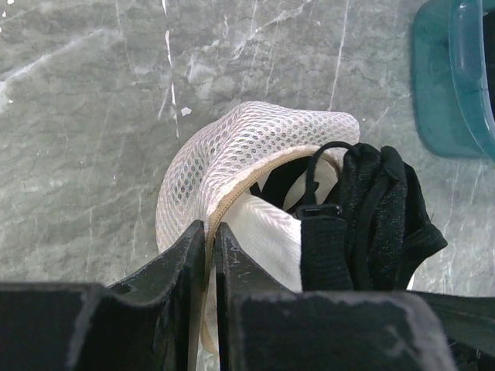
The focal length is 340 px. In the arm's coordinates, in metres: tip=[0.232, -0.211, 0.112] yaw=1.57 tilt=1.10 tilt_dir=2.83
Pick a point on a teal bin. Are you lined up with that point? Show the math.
Teal bin: at (455, 124)
Where the gripper would land, going straight down: (144, 227)
Offset right in the image ≈ 0.304 m
Offset up in the image ≈ 0.110 m
Image right, in the arm's axes = (cos(yaw), sin(yaw)) = (cos(1.57), sin(1.57)) = (0.001, 1.000)
Image up, in the arm's axes = (-sin(yaw), cos(yaw)) = (-1.000, 0.001)
Move = offset right × image right + offset up × image up = 0.304 × (0.001, 1.000) + 0.110 × (-1.000, 0.001) = (-0.110, 0.304) m
Goal = tip + move = (0.232, -0.211) + (-0.110, 0.304) = (0.122, 0.093) m
Distance to move = √((-0.110)² + 0.304²) = 0.323 m
Lined up (within 0.02 m)? 0.323 ≥ 0.02, so no
